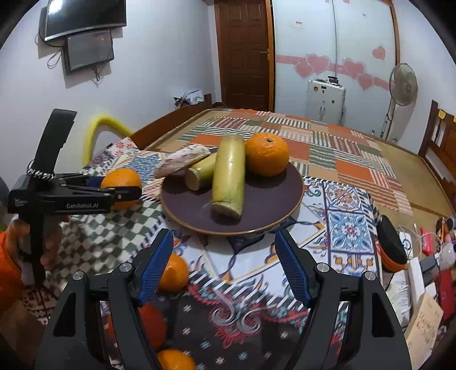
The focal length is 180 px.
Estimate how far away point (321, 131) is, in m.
0.904
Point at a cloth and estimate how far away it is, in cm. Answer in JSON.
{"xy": [346, 225], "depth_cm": 18.5}
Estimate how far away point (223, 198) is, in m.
0.184
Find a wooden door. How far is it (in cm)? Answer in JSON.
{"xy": [242, 54], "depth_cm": 201.6}
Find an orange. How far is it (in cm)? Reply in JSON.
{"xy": [121, 182], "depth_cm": 20.0}
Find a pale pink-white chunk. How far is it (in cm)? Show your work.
Position in the image: (182, 161)
Edge pixels: (176, 151), (184, 169)
Size in the image = √((184 − 176)² + (169 − 151)²) = 20 px
Real size ≈ 2.6 cm
Depth = focal length × real size / size in the image = 180 × 2.6 / 20 = 23.4 cm
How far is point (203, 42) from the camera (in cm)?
186.3
